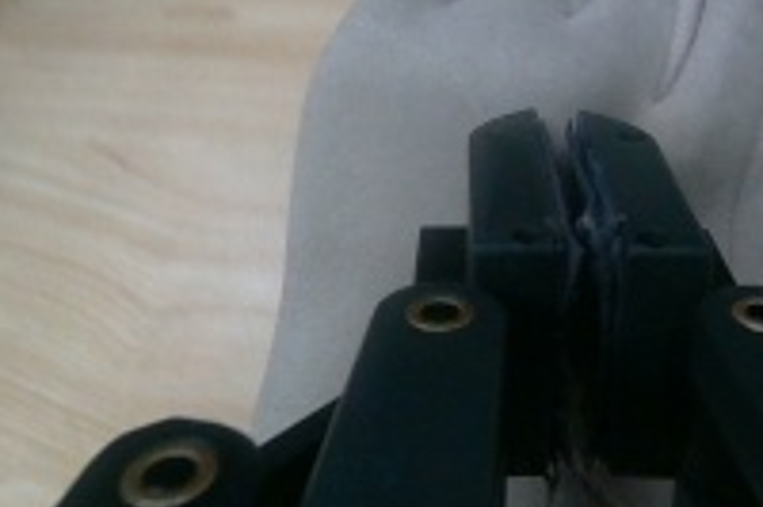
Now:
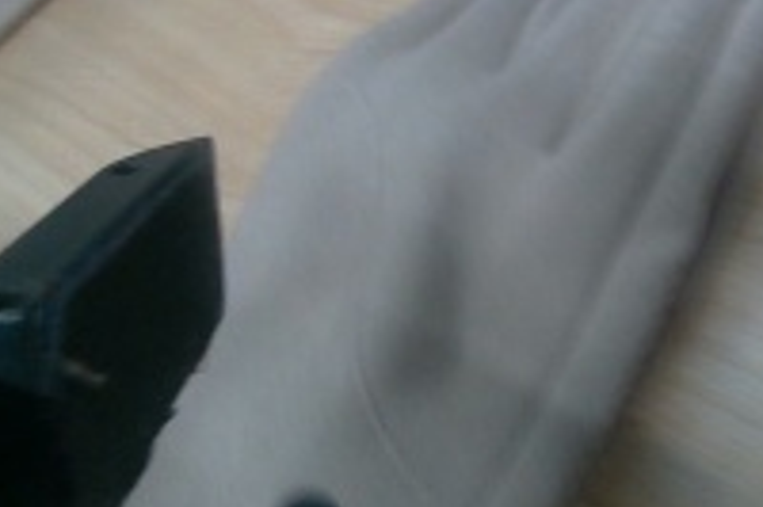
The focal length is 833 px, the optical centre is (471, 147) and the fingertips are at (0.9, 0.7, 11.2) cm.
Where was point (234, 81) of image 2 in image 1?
[76, 365]
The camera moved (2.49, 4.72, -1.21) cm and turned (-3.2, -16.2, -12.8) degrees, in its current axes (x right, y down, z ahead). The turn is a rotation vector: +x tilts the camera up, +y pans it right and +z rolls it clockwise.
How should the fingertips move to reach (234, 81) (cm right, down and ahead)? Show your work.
In image 1: (76, 365)
Lens distortion: small
Without the rotation = (76, 365) rotated by (3.2, 16.2, 12.8) degrees = (309, 240)
Parallax in y = 240 - 81 = 159 px
Pixels from centre = 240 - 147 = 93 px
Depth = (focal length * move down - pixels from centre * move ahead) / parallax = (833 * 4.72 - 93 * (-1.21)) / 159 = (3931.76 - (-112.53)) / 159 = 4044.29 / 159 = 25.4 cm
Right of the camera = (x - centre x) * depth / focal length = (234 - 471) * 25.4 / 833 = -7.2 cm
Down from the camera = (y - centre y) * depth / focal length = (81 - 147) * 25.4 / 833 = -2.0 cm
From the fingertips = (right, down, depth) - fingertips = (-7.2, -2.0, 25.4) - (0.9, 0.7, 11.2) = (-8.1, -2.7, 14.2) cm
Between the fingers? no
